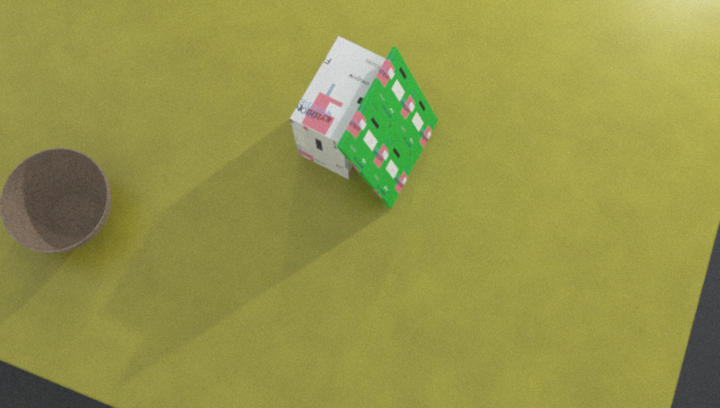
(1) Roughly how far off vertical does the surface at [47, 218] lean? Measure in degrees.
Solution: 49
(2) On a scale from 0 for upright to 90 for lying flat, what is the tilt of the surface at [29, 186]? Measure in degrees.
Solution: 30
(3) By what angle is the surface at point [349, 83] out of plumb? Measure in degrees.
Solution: 90
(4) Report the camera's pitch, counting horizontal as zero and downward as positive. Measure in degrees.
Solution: 75
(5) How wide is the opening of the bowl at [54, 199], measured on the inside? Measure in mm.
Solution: 108
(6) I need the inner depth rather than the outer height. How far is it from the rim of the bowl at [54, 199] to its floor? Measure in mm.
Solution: 54
